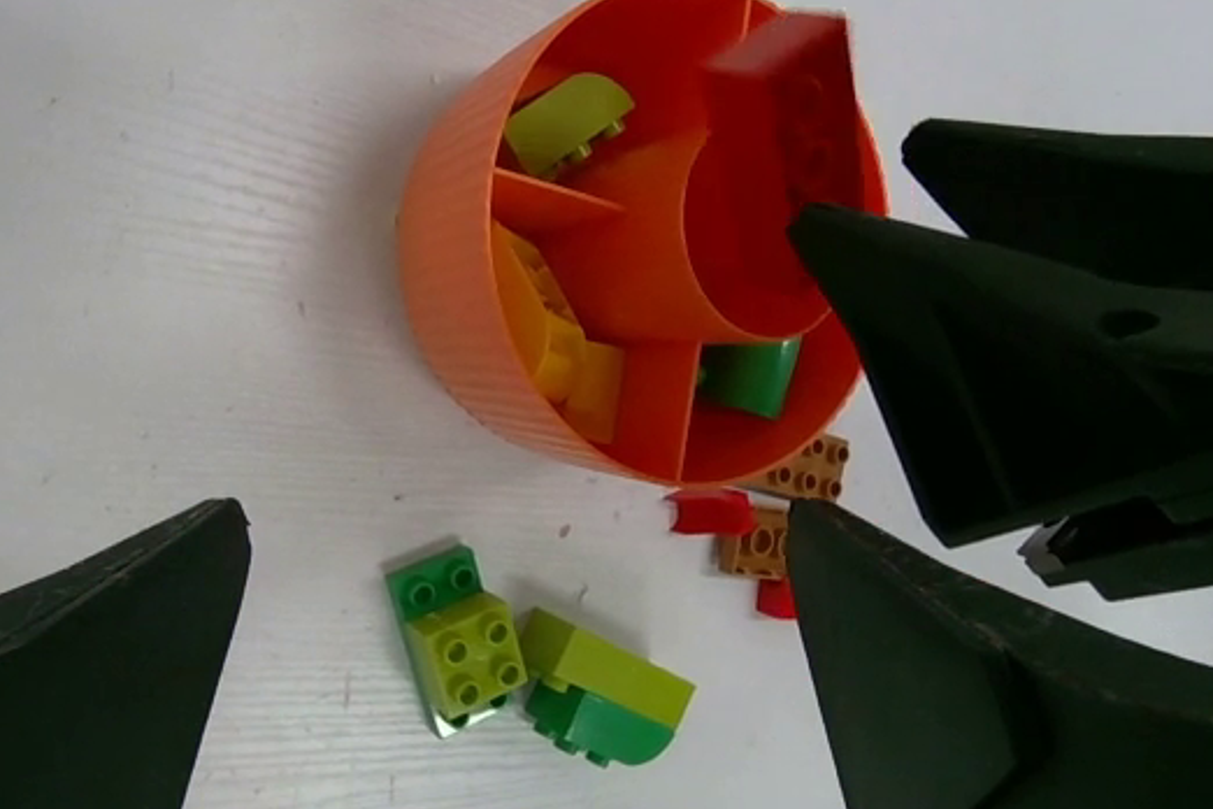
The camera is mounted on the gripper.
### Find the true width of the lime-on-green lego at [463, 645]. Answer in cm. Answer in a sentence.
The span of the lime-on-green lego at [463, 645] from edge to edge is 3.6 cm.

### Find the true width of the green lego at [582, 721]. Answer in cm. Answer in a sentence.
The span of the green lego at [582, 721] from edge to edge is 2.1 cm.

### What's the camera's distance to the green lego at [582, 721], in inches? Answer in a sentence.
The green lego at [582, 721] has a depth from the camera of 13.0 in.

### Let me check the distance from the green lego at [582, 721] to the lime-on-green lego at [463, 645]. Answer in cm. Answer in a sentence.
Between the green lego at [582, 721] and the lime-on-green lego at [463, 645], the distance is 5.9 cm.

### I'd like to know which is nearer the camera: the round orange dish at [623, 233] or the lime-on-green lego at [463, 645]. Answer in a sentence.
Weighing the round orange dish at [623, 233] against the lime-on-green lego at [463, 645] for camera distance, the nearer is the round orange dish.

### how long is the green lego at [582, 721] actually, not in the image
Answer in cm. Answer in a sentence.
A ruler laid along the green lego at [582, 721] would read about 5.3 cm.

